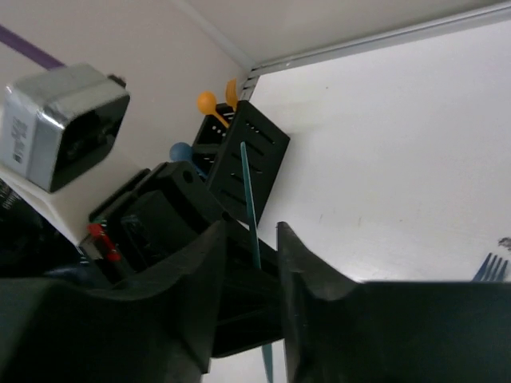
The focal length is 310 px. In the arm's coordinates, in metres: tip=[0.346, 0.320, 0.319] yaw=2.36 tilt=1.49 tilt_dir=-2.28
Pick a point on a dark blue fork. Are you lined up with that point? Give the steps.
Dark blue fork: pixel (490, 271)
Where the gripper would land if lowered vertically: (440, 324)
Gap right in the image ≈ 0.062 m
Gap up in the image ≈ 0.044 m
Image right, in the arm's axes = (cos(yaw), sin(yaw)) = (cos(2.36), sin(2.36)) = (-0.710, 0.704)
Image up, in the arm's axes = (-sin(yaw), cos(yaw)) = (-0.704, -0.710)
Move = gap right * image right + gap up * image up = 0.062 * (-0.710, 0.704) + 0.044 * (-0.704, -0.710) = (-0.075, 0.012) m
New position = tip + move = (0.346, 0.320) + (-0.075, 0.012) = (0.271, 0.332) m
Length of the move = sqrt((-0.075)^2 + 0.012^2) = 0.076 m
Lined up (within 0.02 m)? 0.076 >= 0.02, so no
